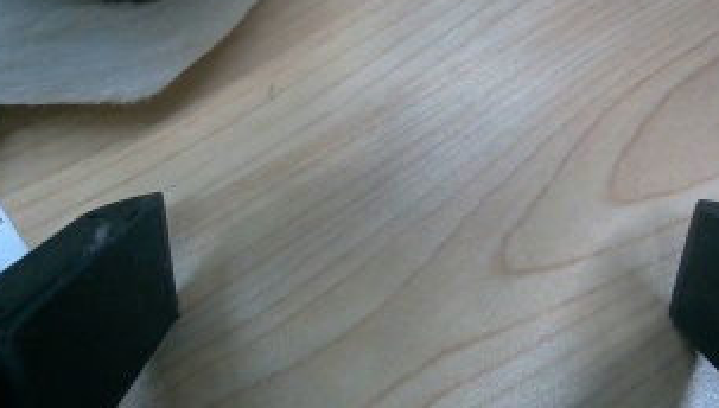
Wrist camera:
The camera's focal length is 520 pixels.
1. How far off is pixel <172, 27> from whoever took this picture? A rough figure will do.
8 cm.
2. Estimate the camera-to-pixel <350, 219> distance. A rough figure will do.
Somewhere near 10 cm.
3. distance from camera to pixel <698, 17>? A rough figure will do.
Somewhere near 12 cm.
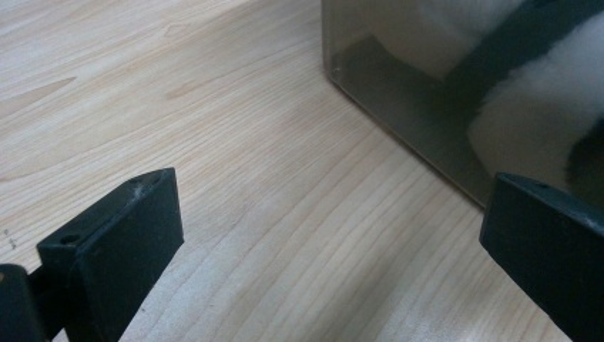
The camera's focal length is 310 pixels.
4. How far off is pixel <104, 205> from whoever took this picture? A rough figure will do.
7 cm.
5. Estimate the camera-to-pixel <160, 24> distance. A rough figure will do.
Somewhere near 23 cm.
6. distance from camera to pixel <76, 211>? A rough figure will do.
Somewhere near 15 cm.
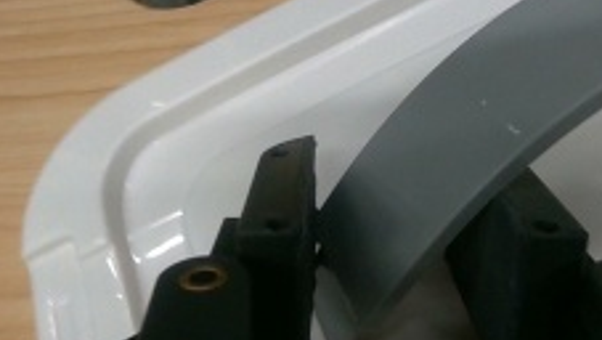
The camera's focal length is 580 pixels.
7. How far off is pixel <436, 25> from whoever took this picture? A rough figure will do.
15 cm.
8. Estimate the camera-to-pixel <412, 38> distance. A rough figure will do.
Somewhere near 15 cm.
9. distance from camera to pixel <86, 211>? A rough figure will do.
Somewhere near 15 cm.
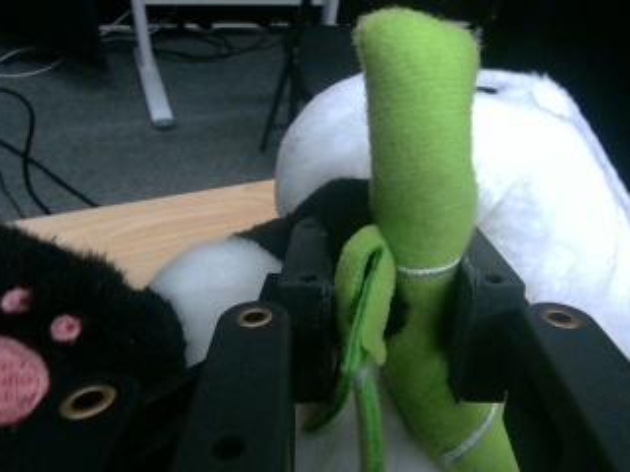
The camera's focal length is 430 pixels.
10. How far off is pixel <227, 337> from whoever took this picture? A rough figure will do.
7 cm.
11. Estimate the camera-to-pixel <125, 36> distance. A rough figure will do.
Somewhere near 178 cm.
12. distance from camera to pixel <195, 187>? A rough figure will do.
Somewhere near 131 cm.
